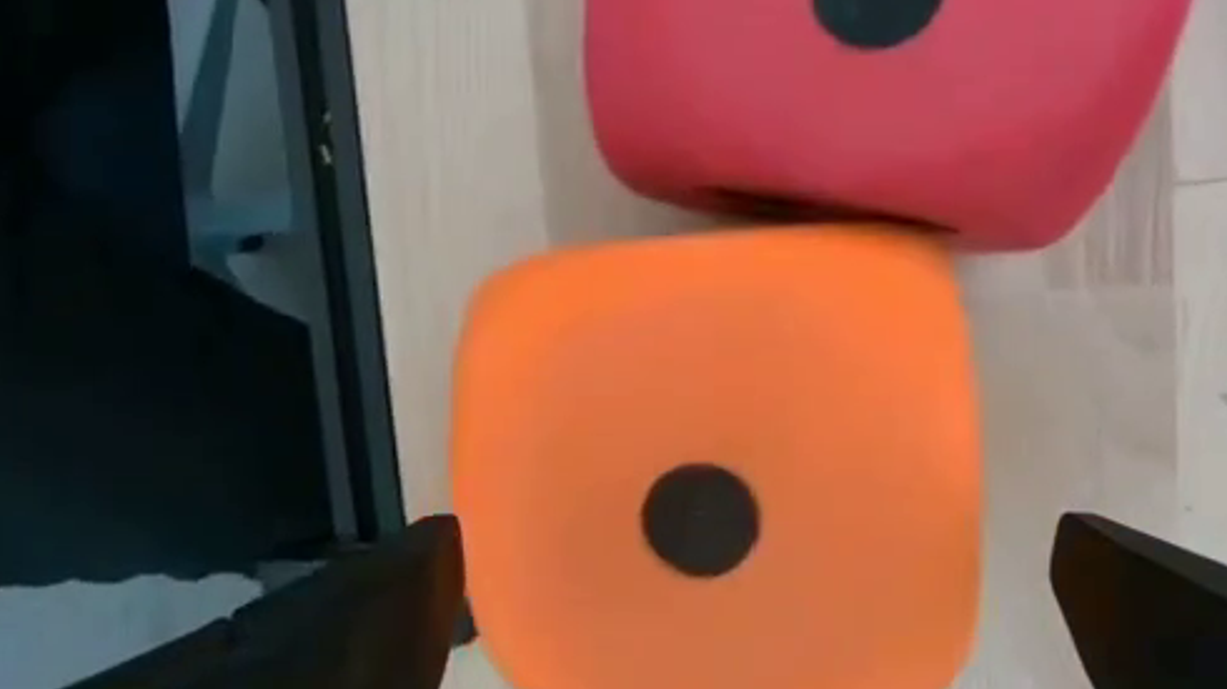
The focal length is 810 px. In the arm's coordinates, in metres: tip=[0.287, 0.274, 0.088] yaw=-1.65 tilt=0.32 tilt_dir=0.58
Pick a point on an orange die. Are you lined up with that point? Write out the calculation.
Orange die: at (712, 492)
Spot straight below the gripper: (756, 537)
Error right in the image ~ -0.007 m
Error up in the image ~ 0.007 m
Image right, in the arm's axes = (cos(yaw), sin(yaw)) = (cos(-1.65), sin(-1.65)) = (-0.079, -0.997)
Image up, in the arm's axes = (-sin(yaw), cos(yaw)) = (0.997, -0.079)
Move = error right * image right + error up * image up = -0.007 * (-0.079, -0.997) + 0.007 * (0.997, -0.079) = (0.008, 0.006) m
Goal = tip + move = (0.287, 0.274) + (0.008, 0.006) = (0.295, 0.280) m
Length of the move = sqrt(0.008**2 + 0.006**2) = 0.010 m
Lined up (within 0.02 m)? 0.010 < 0.02, so yes
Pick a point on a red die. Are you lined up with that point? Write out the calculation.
Red die: at (872, 81)
Spot straight below the gripper: (756, 537)
Error right in the image ~ 0.014 m
Error up in the image ~ 0.060 m
Image right, in the arm's axes = (cos(yaw), sin(yaw)) = (cos(-1.65), sin(-1.65)) = (-0.079, -0.997)
Image up, in the arm's axes = (-sin(yaw), cos(yaw)) = (0.997, -0.079)
Move = error right * image right + error up * image up = 0.014 * (-0.079, -0.997) + 0.060 * (0.997, -0.079) = (0.059, -0.019) m
Goal = tip + move = (0.287, 0.274) + (0.059, -0.019) = (0.346, 0.255) m
Length of the move = sqrt(0.059**2 + (-0.019)**2) = 0.062 m
Lined up (within 0.02 m)? 0.062 >= 0.02, so no
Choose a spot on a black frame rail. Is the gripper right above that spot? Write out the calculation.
Black frame rail: at (334, 259)
Spot straight below the gripper: (756, 537)
Error right in the image ~ -0.106 m
Error up in the image ~ 0.044 m
Image right, in the arm's axes = (cos(yaw), sin(yaw)) = (cos(-1.65), sin(-1.65)) = (-0.079, -0.997)
Image up, in the arm's axes = (-sin(yaw), cos(yaw)) = (0.997, -0.079)
Move = error right * image right + error up * image up = -0.106 * (-0.079, -0.997) + 0.044 * (0.997, -0.079) = (0.052, 0.102) m
Goal = tip + move = (0.287, 0.274) + (0.052, 0.102) = (0.339, 0.376) m
Length of the move = sqrt(0.052**2 + 0.102**2) = 0.114 m
Lined up (within 0.02 m)? 0.114 >= 0.02, so no
